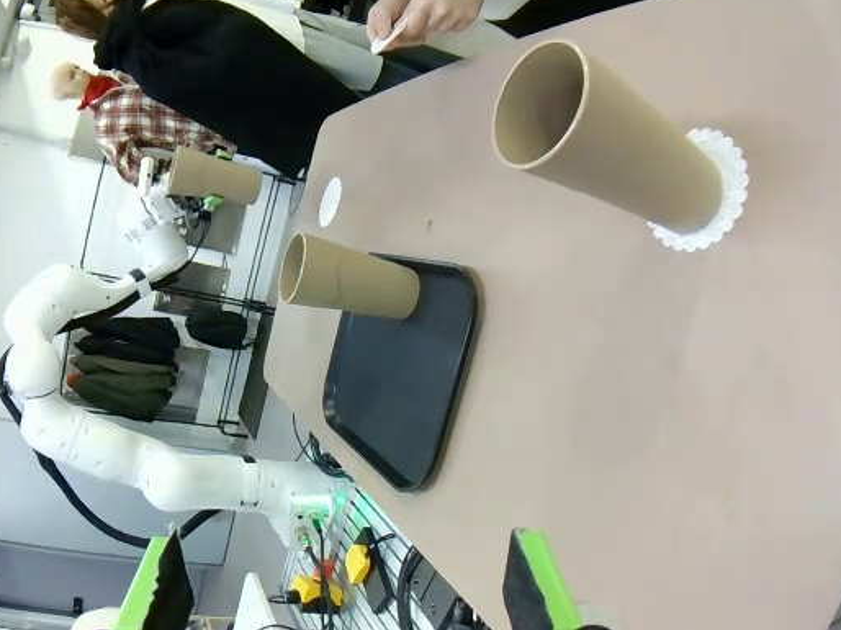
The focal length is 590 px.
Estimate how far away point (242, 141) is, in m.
1.93
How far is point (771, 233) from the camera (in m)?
0.30
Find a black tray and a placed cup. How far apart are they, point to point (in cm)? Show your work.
Black tray: at (396, 370), depth ≈ 74.5 cm
Placed cup: at (331, 275), depth ≈ 66.0 cm
Offset across the image ≈ 13.3 cm
Depth offset = 74.5 − 66.0 = 8.5 cm
Total distance = √(offset across the image² + depth offset²) = √(13.3² + 8.5²) = 15.8 cm
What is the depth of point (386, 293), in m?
0.70
